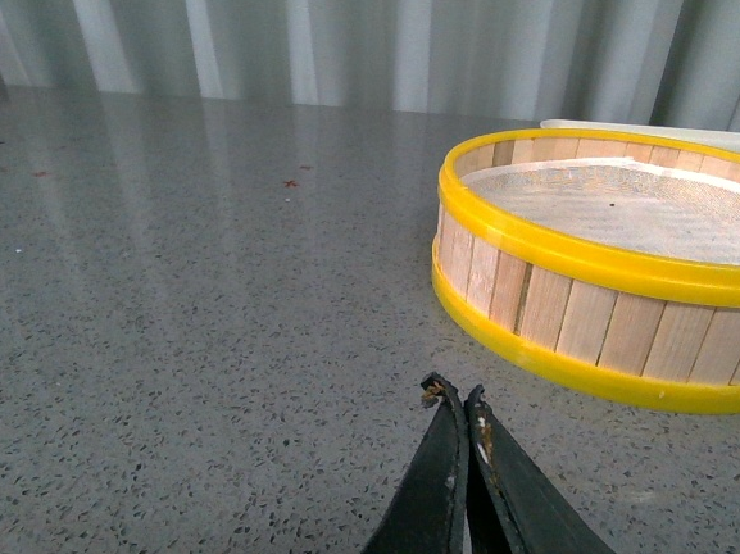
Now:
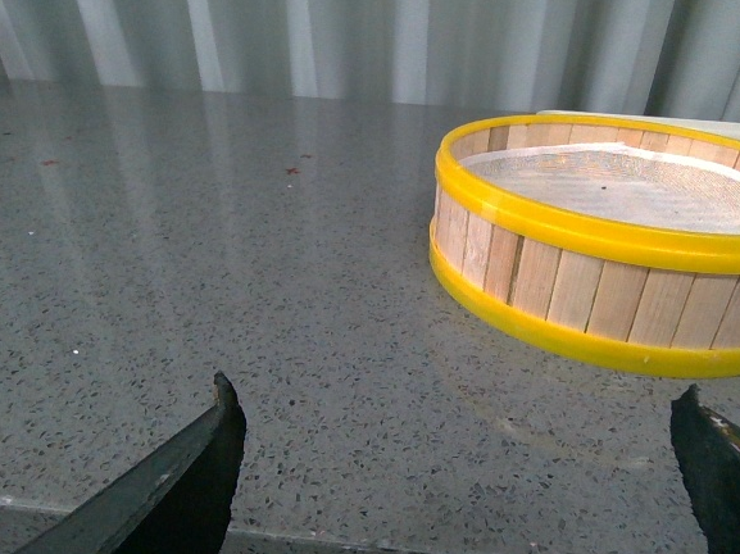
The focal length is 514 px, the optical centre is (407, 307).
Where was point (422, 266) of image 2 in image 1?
[424, 287]
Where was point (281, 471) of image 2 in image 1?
[273, 522]
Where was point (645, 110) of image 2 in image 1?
[652, 116]
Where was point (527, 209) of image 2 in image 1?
[536, 236]
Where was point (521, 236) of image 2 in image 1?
[529, 264]
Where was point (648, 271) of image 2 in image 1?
[665, 304]
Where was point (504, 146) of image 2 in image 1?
[509, 161]
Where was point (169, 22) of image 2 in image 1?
[168, 28]
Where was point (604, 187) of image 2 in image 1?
[612, 204]
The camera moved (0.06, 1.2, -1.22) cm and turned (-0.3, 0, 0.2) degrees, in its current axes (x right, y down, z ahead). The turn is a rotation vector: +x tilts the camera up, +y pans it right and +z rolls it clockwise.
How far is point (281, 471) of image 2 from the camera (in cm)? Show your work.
Match in image 1: (273, 522)
Lens distortion: small
With the camera's turn undone = (273, 522) rotated by (0.3, 0, -0.2) degrees = (274, 519)
Disparity in y = 519 - 471 = 48 px
Pixels from centre = 519 - 307 = 212 px
Depth = (focal length · move down - pixels from centre · move ahead) / disparity = (514 · 1.2 - 212 · (-1.22)) / 48 = (616.8 - (-258.64)) / 48 = 875.44 / 48 = 18.2 cm
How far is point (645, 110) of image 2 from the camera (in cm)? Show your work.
Match in image 1: (652, 116)
Lens distortion: small
With the camera's turn undone = (652, 116) rotated by (0.3, 0, -0.2) degrees = (652, 112)
Disparity in x = 652 - 645 = 7 px, too small to triangulate
Depth by eye ≈ 74.8 cm
